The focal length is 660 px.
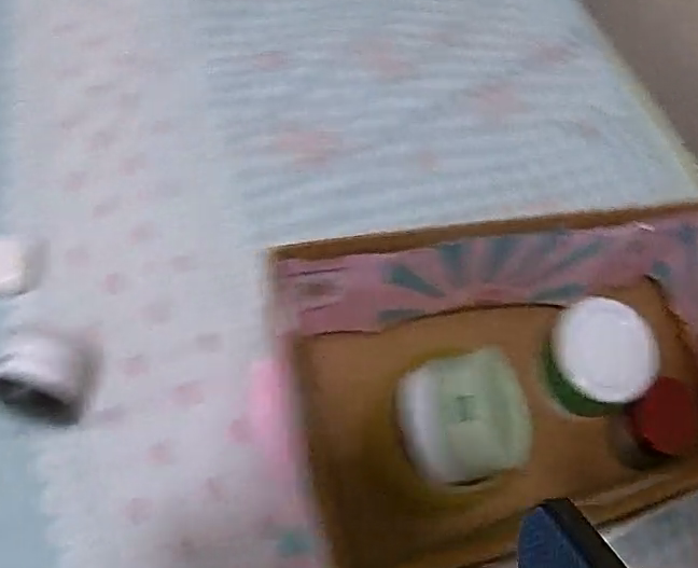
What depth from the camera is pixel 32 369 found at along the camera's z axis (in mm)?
351

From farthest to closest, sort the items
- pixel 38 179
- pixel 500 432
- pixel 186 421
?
pixel 38 179 > pixel 186 421 > pixel 500 432

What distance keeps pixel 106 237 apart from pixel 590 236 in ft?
1.063

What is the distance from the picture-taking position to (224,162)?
1.559ft

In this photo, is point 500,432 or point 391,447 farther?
point 391,447

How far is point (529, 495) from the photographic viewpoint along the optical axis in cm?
38.5

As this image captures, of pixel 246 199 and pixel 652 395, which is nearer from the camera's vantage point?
pixel 652 395

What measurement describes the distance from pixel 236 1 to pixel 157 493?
1.420 feet

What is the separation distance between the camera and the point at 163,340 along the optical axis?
1.330 feet

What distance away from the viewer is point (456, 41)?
0.579 m

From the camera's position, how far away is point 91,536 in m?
0.338

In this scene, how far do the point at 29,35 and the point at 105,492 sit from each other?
0.409 meters

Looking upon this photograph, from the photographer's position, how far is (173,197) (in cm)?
45.5

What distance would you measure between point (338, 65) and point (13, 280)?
314 mm

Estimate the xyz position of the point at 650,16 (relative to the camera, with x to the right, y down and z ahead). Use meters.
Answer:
(0.411, -0.353, 0.770)

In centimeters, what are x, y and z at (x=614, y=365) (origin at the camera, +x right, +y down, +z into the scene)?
(16.4, 4.7, 38.3)

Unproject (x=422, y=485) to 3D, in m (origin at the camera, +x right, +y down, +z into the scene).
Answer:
(0.045, 0.114, 0.368)

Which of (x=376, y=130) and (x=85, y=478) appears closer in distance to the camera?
(x=85, y=478)

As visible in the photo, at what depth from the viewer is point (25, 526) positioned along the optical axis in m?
0.332

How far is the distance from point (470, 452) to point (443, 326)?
0.116 metres

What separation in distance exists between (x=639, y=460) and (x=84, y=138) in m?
0.456

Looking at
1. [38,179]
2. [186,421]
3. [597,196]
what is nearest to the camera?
[186,421]

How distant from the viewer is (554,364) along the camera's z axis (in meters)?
0.397
